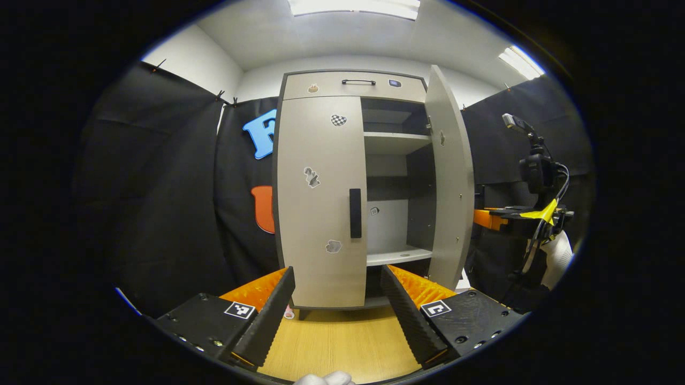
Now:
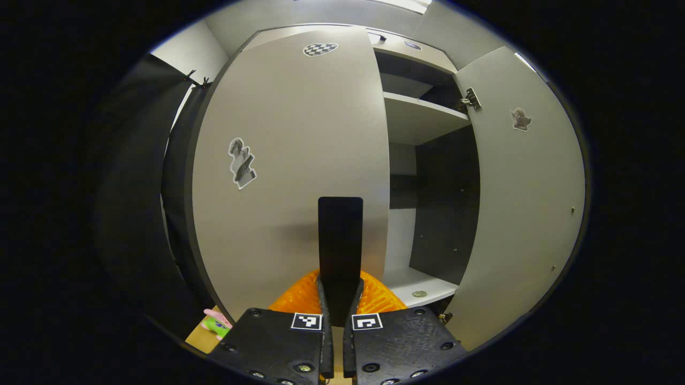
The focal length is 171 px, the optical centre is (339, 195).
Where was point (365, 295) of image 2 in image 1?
moved
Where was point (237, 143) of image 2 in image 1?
[308, 169]
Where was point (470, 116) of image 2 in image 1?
[430, 137]
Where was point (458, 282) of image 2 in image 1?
[431, 249]
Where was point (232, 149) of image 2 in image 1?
[306, 171]
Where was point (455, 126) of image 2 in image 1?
[424, 143]
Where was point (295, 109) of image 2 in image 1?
[332, 151]
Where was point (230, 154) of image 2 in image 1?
[305, 173]
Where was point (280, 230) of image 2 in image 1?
[329, 206]
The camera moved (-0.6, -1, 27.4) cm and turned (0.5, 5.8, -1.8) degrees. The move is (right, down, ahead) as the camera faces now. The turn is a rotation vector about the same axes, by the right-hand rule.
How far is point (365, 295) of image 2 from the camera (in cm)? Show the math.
In image 1: it moved, so can't triangulate
Estimated depth ~ 9.2 cm
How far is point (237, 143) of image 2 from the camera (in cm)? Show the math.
In image 1: (308, 169)
Lens distortion: too large to triangulate
Estimated depth ~ 18.0 cm
